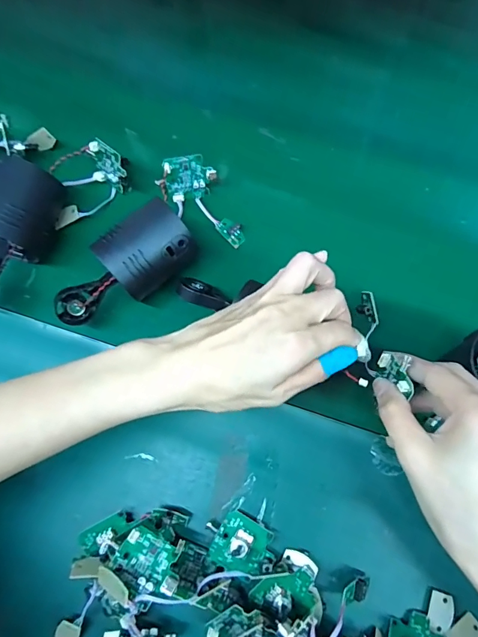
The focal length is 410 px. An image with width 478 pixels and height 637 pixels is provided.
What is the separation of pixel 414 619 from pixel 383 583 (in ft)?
0.089

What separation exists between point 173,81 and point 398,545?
2.461ft

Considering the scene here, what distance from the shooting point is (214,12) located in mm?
600

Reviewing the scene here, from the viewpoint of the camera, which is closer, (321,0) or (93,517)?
(93,517)

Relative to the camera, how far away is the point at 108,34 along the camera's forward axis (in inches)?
26.52

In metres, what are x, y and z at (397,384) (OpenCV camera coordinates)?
(0.101, 0.042, 0.248)

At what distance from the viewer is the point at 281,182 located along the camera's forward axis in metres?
0.837

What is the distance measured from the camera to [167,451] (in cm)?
30.5

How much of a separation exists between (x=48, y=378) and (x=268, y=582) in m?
0.193

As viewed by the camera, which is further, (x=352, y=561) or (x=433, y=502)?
(x=352, y=561)

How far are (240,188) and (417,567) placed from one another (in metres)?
0.736

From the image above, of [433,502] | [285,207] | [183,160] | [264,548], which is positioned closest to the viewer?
[433,502]

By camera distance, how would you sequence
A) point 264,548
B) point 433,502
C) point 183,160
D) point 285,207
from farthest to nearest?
point 285,207
point 183,160
point 264,548
point 433,502

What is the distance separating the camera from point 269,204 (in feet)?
2.836

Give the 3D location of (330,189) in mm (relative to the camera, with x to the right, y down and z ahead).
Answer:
(184, -254, 815)

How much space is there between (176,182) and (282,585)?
12.83 inches

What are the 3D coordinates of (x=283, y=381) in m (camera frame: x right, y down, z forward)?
(0.028, 0.038, 0.242)

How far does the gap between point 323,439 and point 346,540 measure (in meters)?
0.072

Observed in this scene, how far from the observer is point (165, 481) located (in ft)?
0.982

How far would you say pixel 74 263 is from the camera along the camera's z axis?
1.235ft

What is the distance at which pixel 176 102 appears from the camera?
758mm

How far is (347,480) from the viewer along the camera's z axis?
29.0cm
